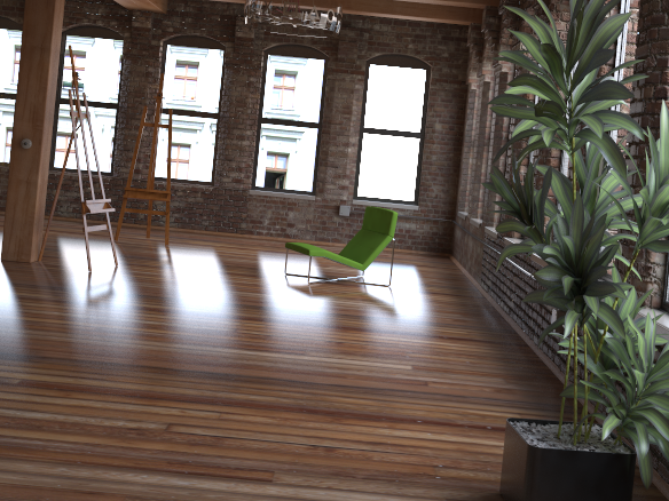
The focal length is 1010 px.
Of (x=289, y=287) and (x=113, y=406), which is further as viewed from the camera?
(x=289, y=287)

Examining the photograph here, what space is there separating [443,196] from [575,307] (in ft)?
35.5

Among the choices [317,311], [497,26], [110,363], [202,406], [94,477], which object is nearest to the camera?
[94,477]

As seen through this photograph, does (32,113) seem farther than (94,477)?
Yes

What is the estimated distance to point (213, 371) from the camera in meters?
6.02

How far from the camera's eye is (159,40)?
47.2 ft

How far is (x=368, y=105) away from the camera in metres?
14.6

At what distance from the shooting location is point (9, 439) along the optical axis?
173 inches

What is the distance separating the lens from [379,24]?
14.3m

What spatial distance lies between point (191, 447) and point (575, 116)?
2.17m

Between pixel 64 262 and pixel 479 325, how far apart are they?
4.21 m

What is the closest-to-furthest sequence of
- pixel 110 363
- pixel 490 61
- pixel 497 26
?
1. pixel 110 363
2. pixel 497 26
3. pixel 490 61

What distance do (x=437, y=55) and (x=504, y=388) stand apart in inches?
348

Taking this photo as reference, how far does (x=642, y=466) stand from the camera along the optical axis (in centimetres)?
384

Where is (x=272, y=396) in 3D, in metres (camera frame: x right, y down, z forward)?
(-0.33, 0.78, 5.56)

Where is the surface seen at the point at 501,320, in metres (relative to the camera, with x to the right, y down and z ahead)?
(1.47, 0.62, 8.99)

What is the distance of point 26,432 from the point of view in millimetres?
4521

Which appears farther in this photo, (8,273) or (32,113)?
(32,113)

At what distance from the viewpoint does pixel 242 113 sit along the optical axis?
14495 mm

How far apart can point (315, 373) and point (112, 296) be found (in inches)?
108

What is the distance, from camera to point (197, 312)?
313 inches

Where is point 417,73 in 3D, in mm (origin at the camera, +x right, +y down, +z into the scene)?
(1208, -2572, 14578)

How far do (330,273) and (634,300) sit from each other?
284 inches
